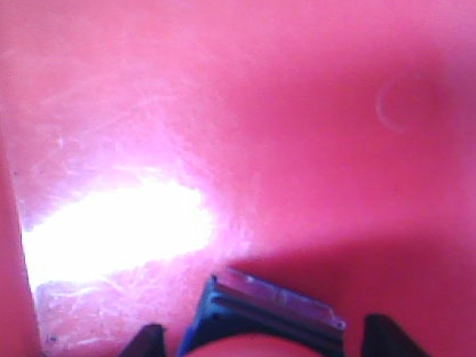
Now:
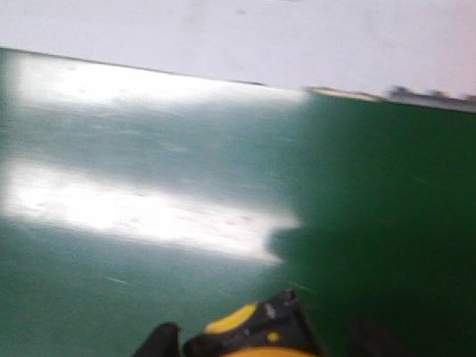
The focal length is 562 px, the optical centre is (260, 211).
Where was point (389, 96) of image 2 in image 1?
out of view
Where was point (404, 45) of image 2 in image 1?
out of view
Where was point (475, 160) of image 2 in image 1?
out of view
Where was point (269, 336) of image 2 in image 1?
moved
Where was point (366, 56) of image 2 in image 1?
out of view
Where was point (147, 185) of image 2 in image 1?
out of view
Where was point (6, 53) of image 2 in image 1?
out of view
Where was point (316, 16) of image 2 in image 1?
out of view
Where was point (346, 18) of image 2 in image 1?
out of view
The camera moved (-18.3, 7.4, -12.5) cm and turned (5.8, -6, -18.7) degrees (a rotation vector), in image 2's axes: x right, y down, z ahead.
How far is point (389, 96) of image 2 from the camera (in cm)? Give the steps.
Same point in image 1: out of view, so can't triangulate
Estimated depth ≈ 22.6 cm
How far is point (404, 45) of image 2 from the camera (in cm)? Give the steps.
Same point in image 1: out of view, so can't triangulate
Estimated depth ≈ 29.5 cm
